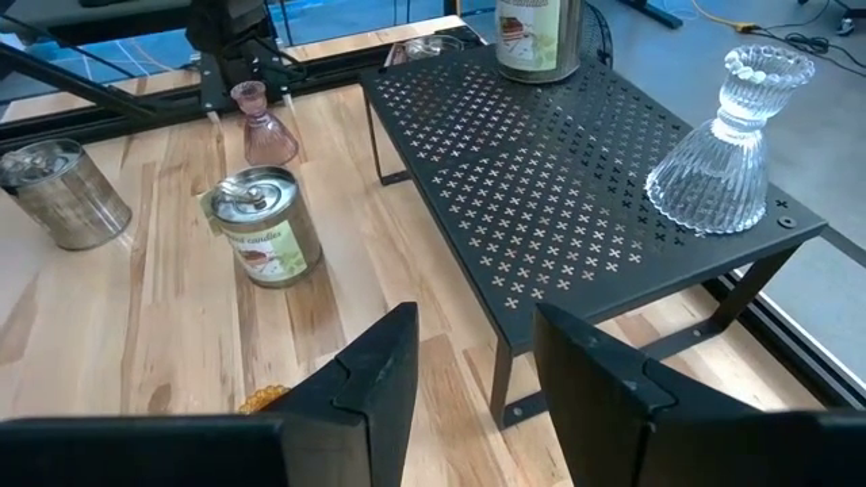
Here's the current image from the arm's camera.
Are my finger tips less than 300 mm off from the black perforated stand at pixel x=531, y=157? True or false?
True
